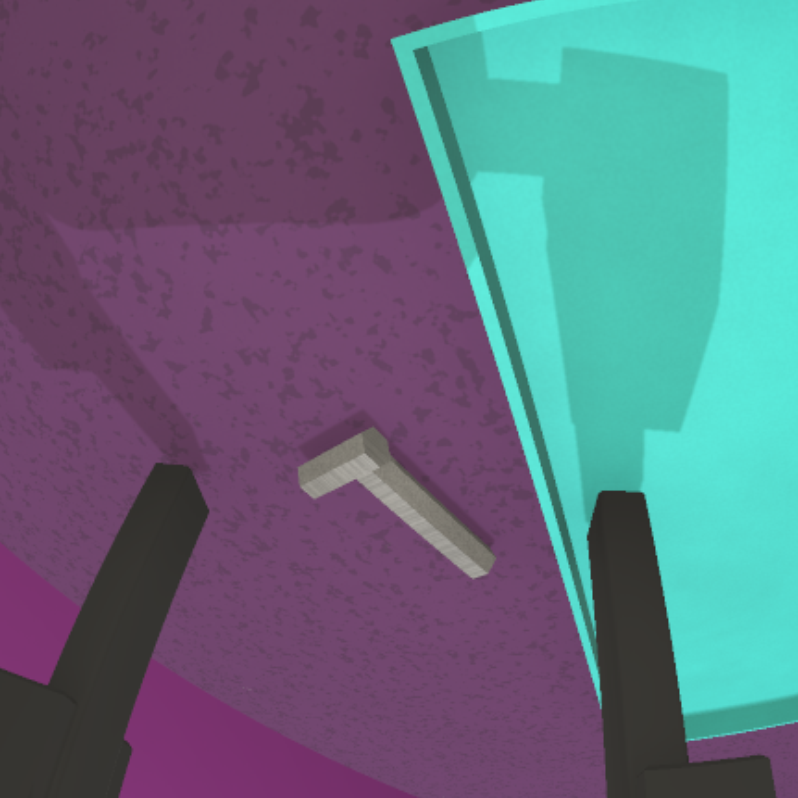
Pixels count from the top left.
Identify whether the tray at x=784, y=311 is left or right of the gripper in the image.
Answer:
right
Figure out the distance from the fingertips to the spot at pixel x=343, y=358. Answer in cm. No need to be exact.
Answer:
4
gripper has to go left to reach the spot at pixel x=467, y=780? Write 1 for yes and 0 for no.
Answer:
0
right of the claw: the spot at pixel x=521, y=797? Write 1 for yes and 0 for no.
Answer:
1
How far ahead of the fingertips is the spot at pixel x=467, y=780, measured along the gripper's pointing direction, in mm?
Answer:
9
